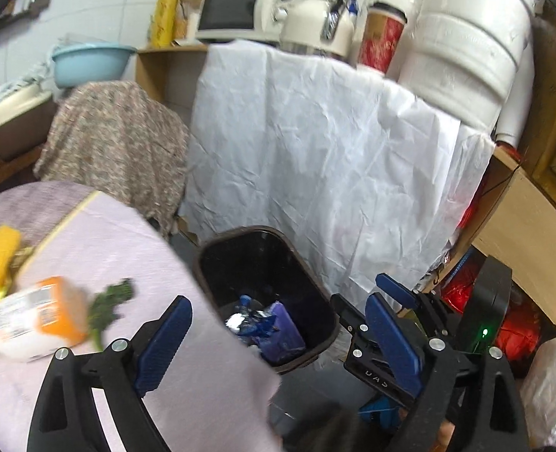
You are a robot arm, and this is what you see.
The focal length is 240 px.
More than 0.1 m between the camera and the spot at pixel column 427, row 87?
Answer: Yes.
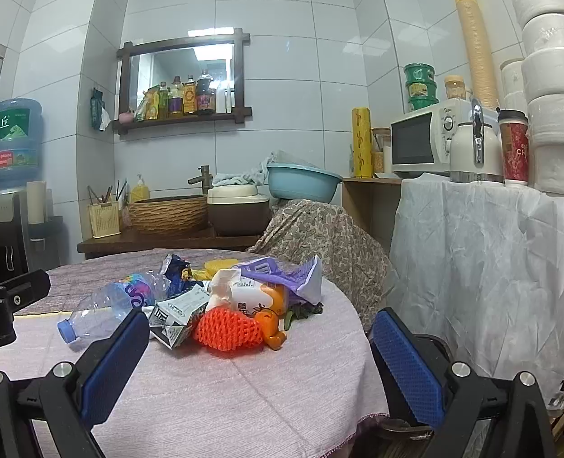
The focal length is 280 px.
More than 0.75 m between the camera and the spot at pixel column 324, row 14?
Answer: Yes.
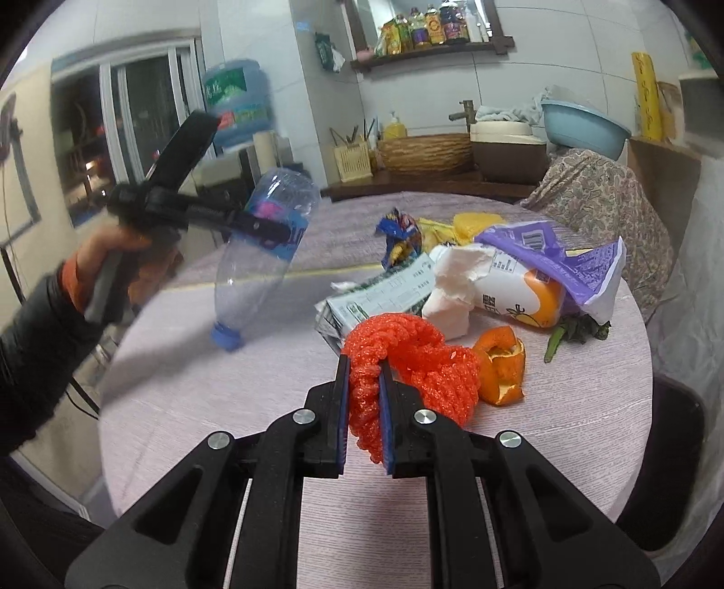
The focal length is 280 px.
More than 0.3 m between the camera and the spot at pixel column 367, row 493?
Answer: No.
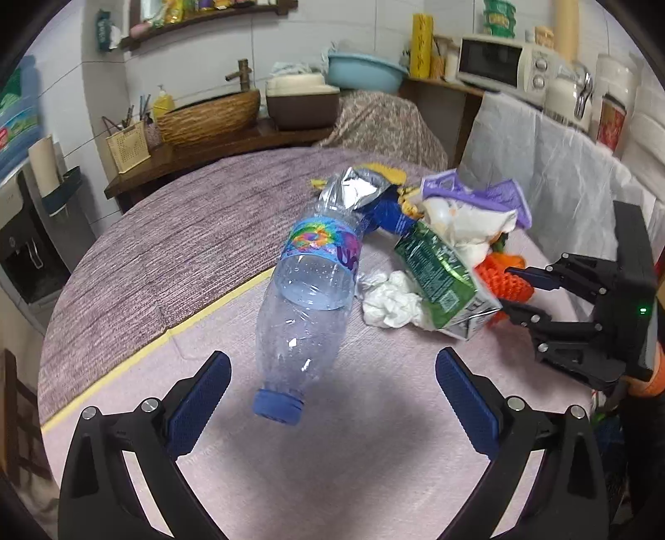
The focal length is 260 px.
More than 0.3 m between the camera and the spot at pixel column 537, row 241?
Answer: Yes.
